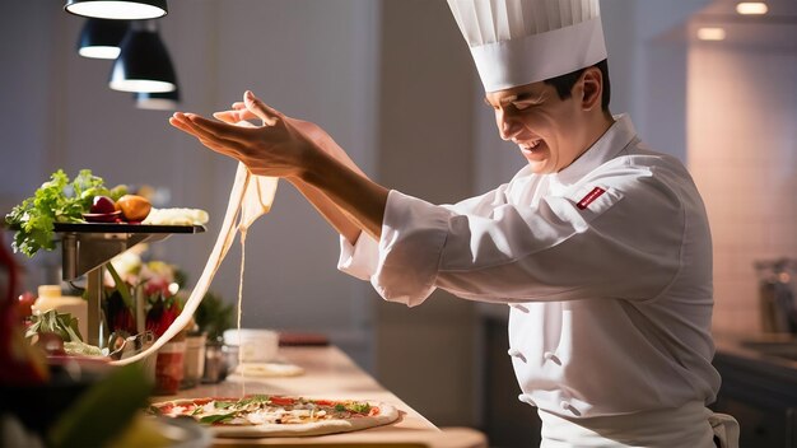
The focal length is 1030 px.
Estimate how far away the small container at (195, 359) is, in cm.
267.9
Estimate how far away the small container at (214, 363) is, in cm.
276.6
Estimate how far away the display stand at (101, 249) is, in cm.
219.5
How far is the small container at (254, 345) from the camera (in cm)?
318.4
